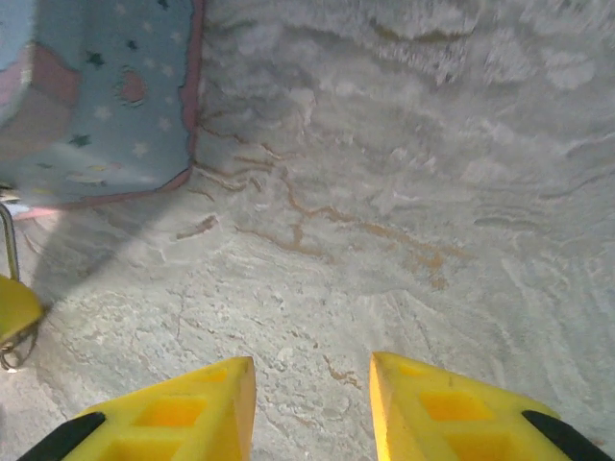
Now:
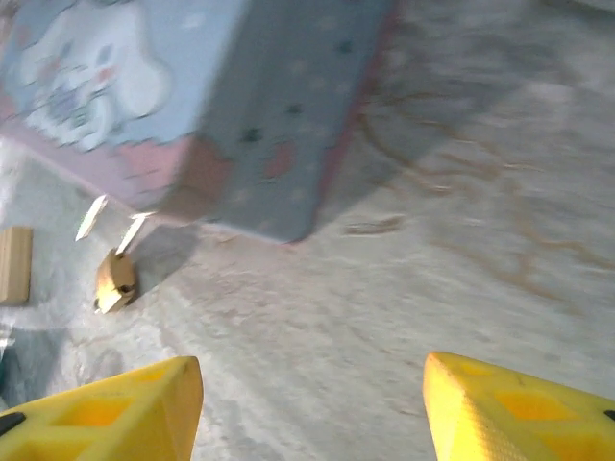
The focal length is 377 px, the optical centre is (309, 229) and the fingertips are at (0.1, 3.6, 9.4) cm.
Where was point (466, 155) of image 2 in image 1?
[252, 155]
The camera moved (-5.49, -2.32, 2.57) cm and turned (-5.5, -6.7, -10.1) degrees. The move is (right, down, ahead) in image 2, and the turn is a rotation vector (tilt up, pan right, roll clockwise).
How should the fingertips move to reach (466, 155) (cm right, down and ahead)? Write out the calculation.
Same point in image 1: (252, 155)
Lens distortion: small
With the camera's turn undone = (252, 155) rotated by (5.5, 6.7, 10.1) degrees = (313, 112)
Parallax in x = 313 - 466 = -153 px
Pixels from centre = 313 - 309 = 4 px
Depth = (focal length * move right - pixels from centre * move ahead) / parallax = (377 * (-5.49) - 4 * 2.57) / (-153) = (-2069.73 - 10.28) / (-153) = -2080.01 / (-153) = 13.6 cm
Right of the camera = (x - centre x) * depth / focal length = (466 - 309) * 13.6 / 377 = 5.7 cm
Down from the camera = (y - centre y) * depth / focal length = (155 - 229) * 13.6 / 377 = -2.7 cm
From the fingertips = (right, down, depth) - fingertips = (5.7, -2.7, 13.6) - (0.1, 3.6, 9.4) = (5.6, -6.3, 4.2) cm
Is that point where the fingertips would close? no
